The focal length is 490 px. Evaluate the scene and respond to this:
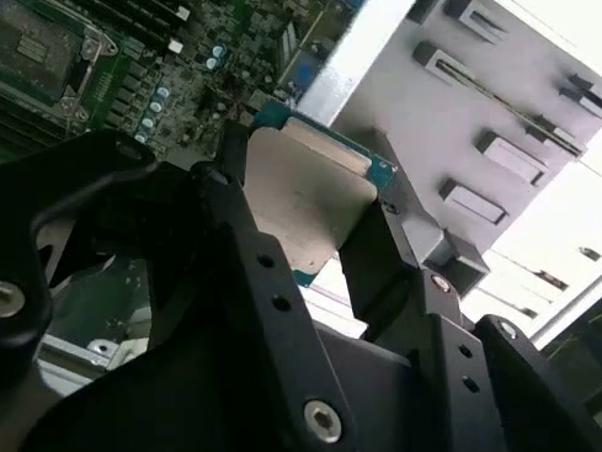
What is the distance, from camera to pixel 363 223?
0.491 feet

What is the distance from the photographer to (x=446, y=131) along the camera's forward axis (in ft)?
1.251

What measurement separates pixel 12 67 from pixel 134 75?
8.6 centimetres

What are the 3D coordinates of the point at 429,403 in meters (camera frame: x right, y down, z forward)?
(0.021, 0.030, 0.084)

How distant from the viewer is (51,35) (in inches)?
12.44

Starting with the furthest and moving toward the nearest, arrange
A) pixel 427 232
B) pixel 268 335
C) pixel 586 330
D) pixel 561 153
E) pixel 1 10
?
1. pixel 586 330
2. pixel 561 153
3. pixel 1 10
4. pixel 427 232
5. pixel 268 335

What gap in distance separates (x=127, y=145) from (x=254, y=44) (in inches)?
9.96

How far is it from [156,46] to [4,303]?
1.000ft

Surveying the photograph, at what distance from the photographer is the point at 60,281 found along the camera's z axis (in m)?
0.093

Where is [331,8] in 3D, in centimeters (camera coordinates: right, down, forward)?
(1.4, -10.0, 22.1)

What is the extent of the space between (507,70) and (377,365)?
0.334 meters

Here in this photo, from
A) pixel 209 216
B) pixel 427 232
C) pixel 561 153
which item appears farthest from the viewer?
pixel 561 153

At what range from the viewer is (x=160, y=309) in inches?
3.94

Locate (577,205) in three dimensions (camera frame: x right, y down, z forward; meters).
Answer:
(0.238, -0.018, 0.431)

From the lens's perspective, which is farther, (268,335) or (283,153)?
(283,153)

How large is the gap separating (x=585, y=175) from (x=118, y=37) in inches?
15.10

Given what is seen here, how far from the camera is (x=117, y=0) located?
0.309 metres

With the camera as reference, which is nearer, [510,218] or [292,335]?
[292,335]

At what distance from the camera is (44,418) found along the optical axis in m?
0.057

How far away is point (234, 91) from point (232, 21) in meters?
0.048

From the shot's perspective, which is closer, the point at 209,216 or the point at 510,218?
the point at 209,216

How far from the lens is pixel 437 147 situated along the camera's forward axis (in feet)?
1.273

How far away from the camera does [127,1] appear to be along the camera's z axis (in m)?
0.310
